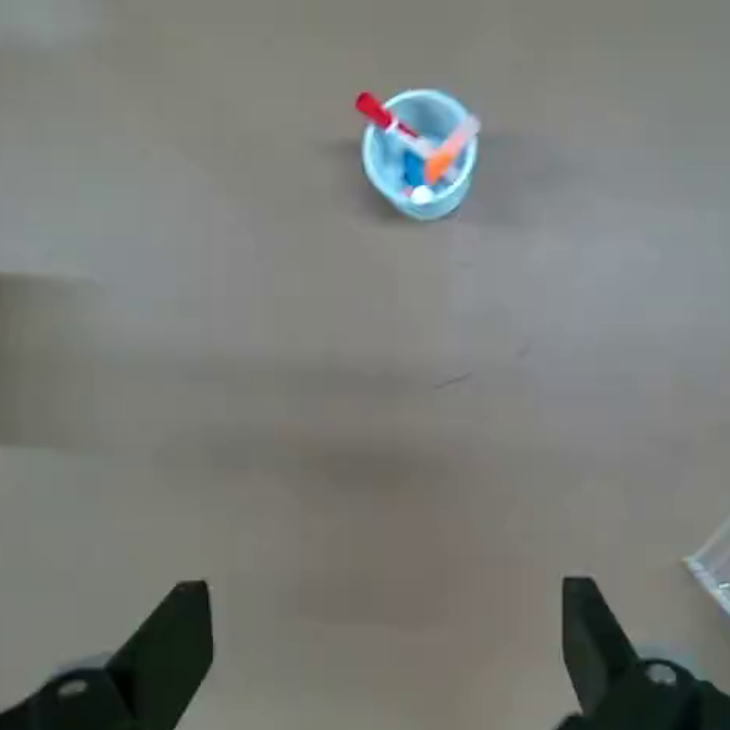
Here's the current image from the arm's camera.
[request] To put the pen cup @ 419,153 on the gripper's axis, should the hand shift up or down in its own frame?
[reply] Up
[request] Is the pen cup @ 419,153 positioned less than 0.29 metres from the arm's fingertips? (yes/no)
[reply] No
